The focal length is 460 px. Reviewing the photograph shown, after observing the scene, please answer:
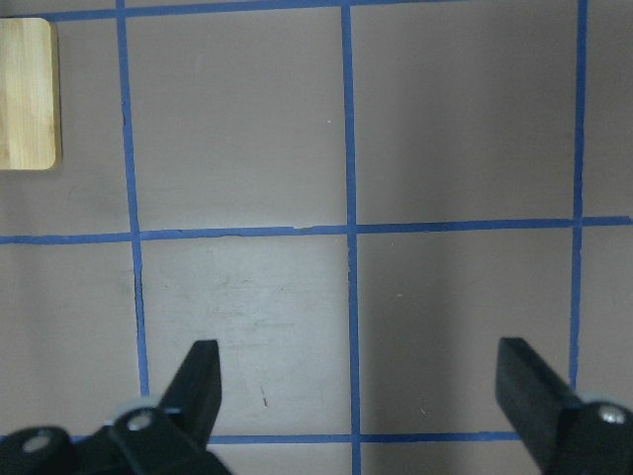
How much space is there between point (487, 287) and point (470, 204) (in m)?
0.09

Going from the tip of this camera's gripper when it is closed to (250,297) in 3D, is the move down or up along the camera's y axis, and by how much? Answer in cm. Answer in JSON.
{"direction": "down", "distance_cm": 3.0}

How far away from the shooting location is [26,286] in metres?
0.52

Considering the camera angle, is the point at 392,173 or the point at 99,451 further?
the point at 392,173

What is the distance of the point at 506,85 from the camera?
0.48m

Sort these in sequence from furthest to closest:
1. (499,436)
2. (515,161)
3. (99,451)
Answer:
(499,436) > (515,161) > (99,451)

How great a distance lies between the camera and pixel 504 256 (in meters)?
0.50

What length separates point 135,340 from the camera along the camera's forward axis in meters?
0.53

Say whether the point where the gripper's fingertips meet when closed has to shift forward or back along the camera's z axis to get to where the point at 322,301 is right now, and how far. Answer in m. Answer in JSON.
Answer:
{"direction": "forward", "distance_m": 0.353}

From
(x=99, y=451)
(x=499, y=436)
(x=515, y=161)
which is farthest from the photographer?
(x=499, y=436)

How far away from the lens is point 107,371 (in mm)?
530

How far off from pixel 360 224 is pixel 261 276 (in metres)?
0.12

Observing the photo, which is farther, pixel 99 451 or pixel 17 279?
pixel 17 279

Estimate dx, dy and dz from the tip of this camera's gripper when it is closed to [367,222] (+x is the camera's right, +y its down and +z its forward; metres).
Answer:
(0.035, -0.054, 0.342)

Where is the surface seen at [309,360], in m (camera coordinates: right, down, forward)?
(-0.017, 0.140, 0.519)

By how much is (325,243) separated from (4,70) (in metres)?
0.39

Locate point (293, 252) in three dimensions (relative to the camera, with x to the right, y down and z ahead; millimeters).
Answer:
(-34, 18, 508)

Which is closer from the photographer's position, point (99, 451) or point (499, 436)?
point (99, 451)

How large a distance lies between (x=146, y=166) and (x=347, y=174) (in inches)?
8.61

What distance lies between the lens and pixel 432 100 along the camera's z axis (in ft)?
1.59

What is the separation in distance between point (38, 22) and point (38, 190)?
0.18 m

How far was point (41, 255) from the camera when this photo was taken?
519mm

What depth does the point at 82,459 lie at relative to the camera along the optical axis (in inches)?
3.77

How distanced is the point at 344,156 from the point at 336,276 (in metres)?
0.13

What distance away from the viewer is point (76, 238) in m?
0.52

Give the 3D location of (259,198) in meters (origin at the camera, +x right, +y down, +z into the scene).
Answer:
(-0.071, -0.041, 0.503)

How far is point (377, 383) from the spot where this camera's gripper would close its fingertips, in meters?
0.38
